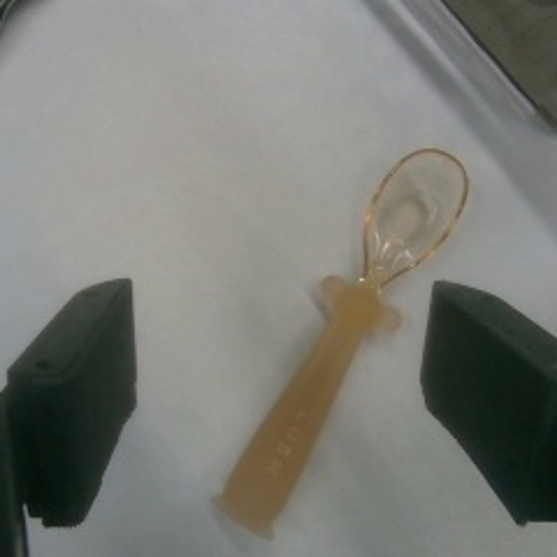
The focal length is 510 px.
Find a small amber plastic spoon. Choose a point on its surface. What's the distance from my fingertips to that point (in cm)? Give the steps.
Where the fingertips would meet: at (273, 308), depth: about 11.2 cm
Small amber plastic spoon: at (344, 349), depth: about 15.4 cm
Ahead = object depth - fingertip depth = 15.4 - 11.2 = 4.2 cm
Right of the fingertips: about 2.5 cm
Down from the fingertips: about 1.5 cm
Straight-line distance = sqrt(ahead^2 + right^2 + down^2) = sqrt(4.2^2 + 2.5^2 + 1.5^2) = 5.1 cm
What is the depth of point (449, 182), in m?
0.175
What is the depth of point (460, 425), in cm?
8.8
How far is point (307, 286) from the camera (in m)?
0.169
